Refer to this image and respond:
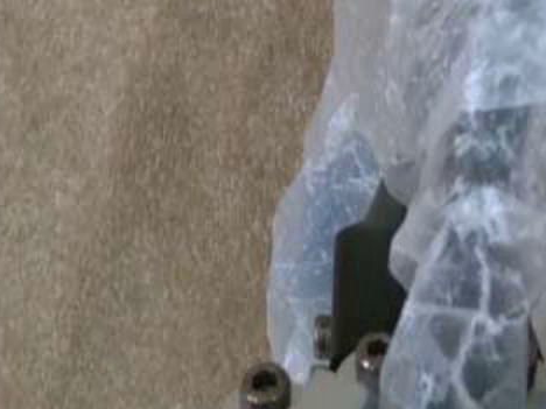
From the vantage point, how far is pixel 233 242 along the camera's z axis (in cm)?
33.8

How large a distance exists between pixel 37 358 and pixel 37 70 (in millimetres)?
130

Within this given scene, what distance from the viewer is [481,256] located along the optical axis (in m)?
0.092

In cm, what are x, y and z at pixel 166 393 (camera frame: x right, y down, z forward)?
(-5.9, 8.0, 33.1)

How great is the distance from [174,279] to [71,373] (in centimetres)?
7.0

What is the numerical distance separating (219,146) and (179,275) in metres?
0.062

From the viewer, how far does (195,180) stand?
0.347 m

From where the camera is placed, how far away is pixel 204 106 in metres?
0.354

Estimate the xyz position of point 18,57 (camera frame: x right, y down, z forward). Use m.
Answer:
(-0.153, -0.067, 0.374)

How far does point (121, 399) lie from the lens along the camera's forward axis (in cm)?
33.5

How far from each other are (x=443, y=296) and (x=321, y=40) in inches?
10.76

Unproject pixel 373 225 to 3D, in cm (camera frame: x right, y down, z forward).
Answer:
(2.4, 0.4, 13.4)

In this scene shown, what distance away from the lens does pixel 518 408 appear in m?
0.092

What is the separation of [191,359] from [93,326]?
5.9 cm

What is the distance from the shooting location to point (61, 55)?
14.59 inches

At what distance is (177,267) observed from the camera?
34.0 centimetres

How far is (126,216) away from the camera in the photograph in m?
0.349

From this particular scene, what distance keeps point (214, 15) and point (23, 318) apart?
0.572ft
